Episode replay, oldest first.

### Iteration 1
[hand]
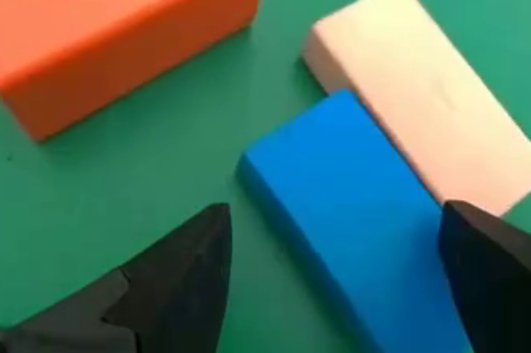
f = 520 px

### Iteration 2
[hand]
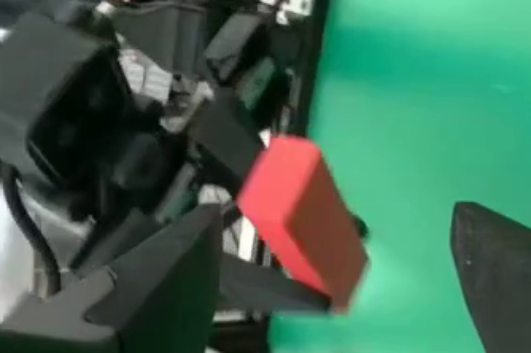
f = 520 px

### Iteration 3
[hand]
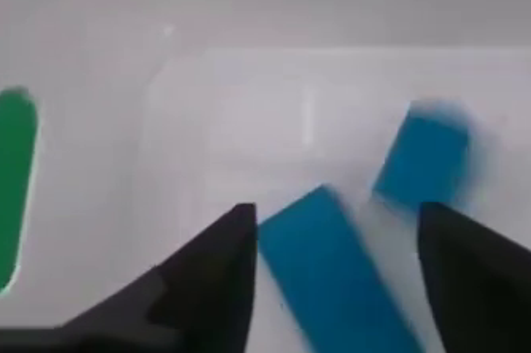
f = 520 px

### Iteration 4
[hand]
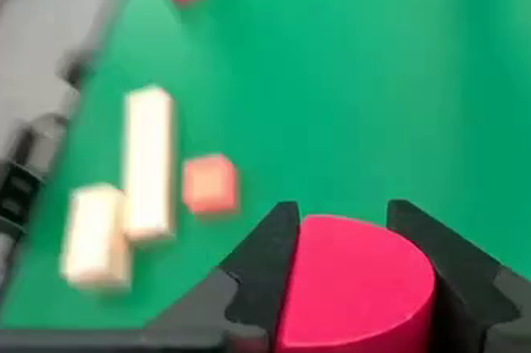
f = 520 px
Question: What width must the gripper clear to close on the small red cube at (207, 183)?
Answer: about 3.9 centimetres

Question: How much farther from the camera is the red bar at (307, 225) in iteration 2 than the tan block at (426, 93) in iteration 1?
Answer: 2.5 centimetres

